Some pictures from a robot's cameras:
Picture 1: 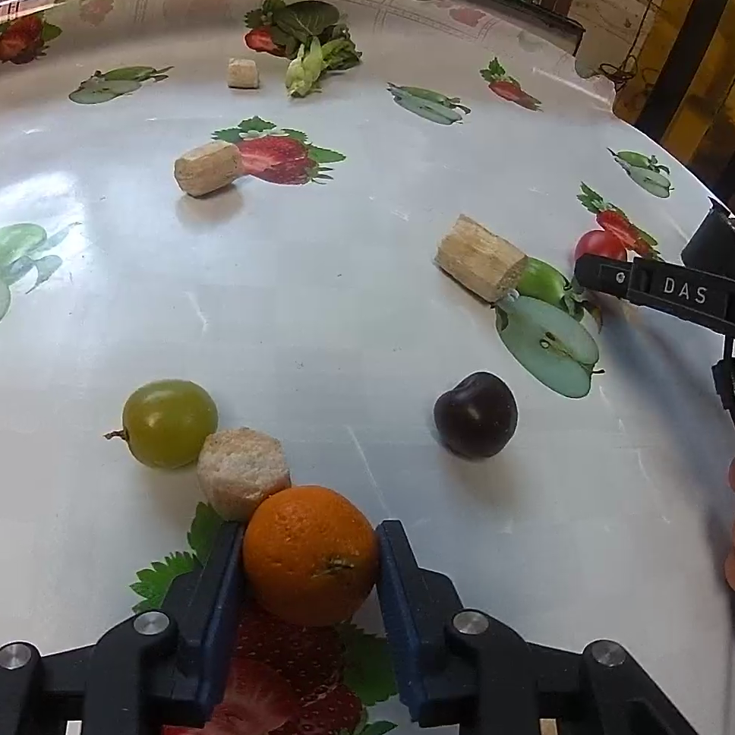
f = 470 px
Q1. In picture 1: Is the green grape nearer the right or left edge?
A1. left

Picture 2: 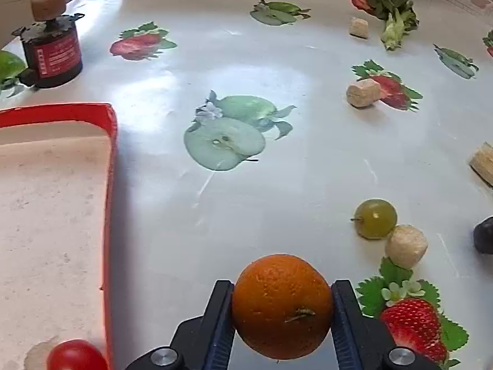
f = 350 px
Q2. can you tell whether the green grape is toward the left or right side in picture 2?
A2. right

